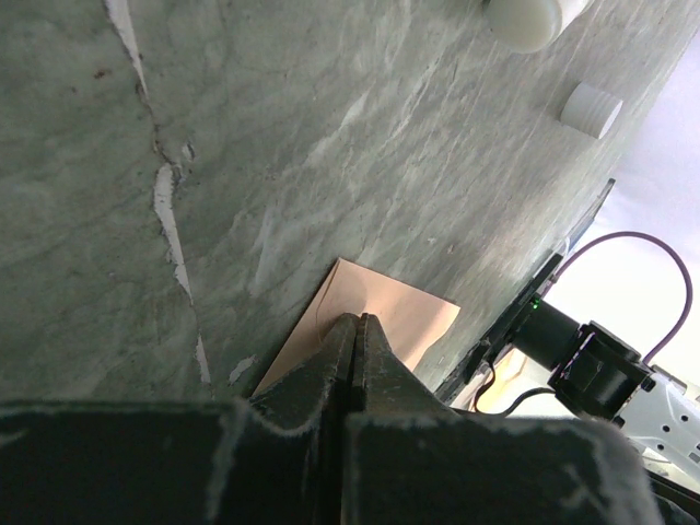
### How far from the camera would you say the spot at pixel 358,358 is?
0.105 m

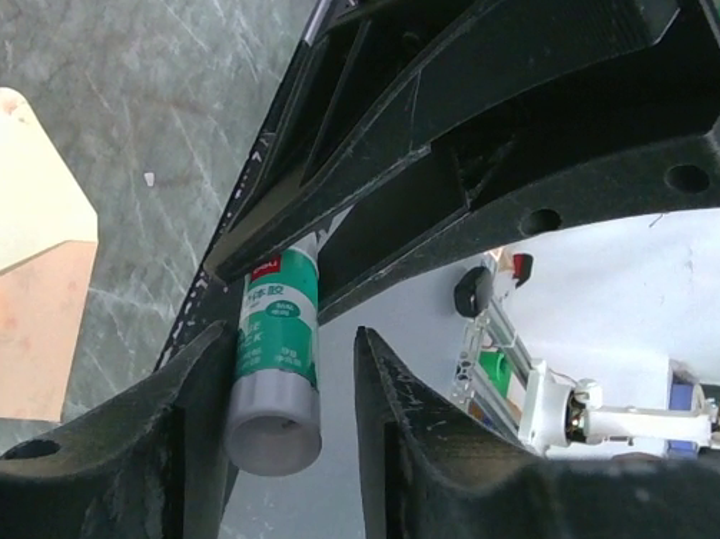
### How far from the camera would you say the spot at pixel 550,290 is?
2.060 m

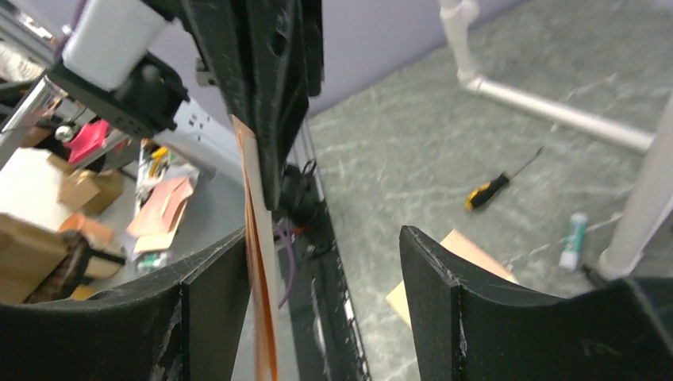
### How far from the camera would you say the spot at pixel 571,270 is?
0.473 m

